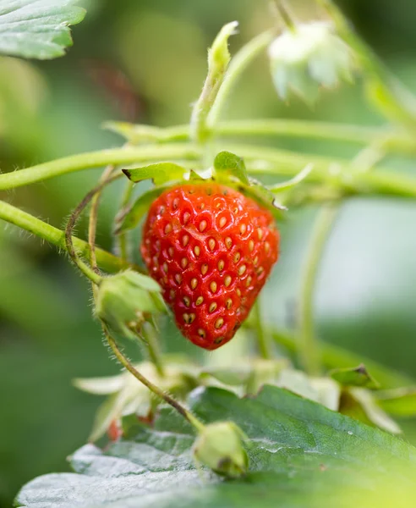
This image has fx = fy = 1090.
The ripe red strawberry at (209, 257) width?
2.1 cm or so.
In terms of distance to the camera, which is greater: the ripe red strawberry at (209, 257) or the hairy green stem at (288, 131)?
The hairy green stem is deeper.
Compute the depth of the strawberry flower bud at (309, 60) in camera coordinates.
Somewhere near 16.1 cm.
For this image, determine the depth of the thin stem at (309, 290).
Looks like 18.0 cm.
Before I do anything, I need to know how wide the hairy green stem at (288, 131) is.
I'd estimate 0.3 cm.
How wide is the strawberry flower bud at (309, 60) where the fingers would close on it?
Around 1.2 cm across.
